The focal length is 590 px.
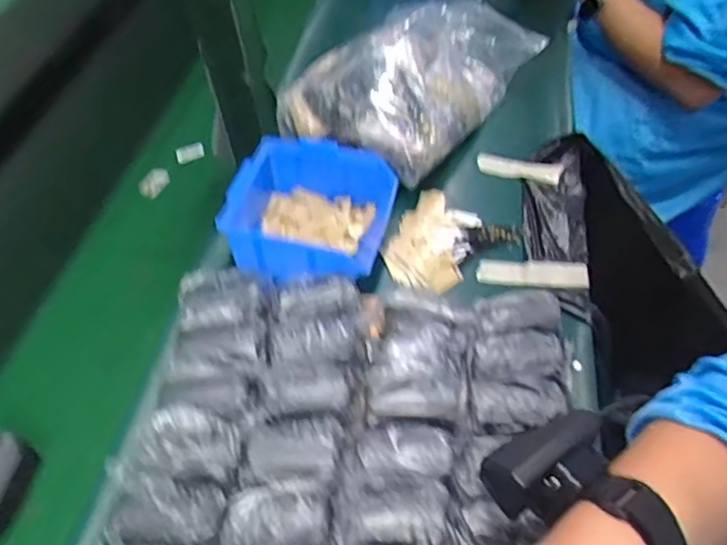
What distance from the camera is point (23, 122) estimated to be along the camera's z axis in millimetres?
743

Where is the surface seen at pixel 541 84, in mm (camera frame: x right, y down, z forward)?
(221, -234, 737)

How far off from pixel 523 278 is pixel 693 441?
24.7 cm

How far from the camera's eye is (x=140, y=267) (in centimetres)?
61.4

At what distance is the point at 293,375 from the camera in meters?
0.438

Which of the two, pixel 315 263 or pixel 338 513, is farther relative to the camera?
pixel 315 263

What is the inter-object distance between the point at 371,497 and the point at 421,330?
0.134 m

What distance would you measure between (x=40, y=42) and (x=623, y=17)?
34.92 inches

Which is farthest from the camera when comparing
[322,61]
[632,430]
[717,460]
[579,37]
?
[579,37]

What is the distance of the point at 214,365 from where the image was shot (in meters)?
0.448

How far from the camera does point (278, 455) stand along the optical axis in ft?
1.314

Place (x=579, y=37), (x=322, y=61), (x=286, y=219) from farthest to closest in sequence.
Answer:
(x=579, y=37) → (x=322, y=61) → (x=286, y=219)

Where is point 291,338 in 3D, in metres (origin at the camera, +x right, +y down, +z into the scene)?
(-0.056, 0.051, 0.456)

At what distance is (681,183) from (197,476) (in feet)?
2.937

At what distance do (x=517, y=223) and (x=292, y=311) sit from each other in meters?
0.247

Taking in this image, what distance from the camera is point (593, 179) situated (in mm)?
627

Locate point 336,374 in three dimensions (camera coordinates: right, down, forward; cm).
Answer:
(-2.0, 7.6, 43.7)

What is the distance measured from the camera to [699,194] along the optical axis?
3.329ft

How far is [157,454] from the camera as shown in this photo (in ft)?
1.300

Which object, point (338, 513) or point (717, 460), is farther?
point (338, 513)

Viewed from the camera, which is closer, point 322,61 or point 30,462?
point 30,462

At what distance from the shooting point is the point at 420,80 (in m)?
0.626

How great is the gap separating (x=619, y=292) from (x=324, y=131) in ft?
1.198
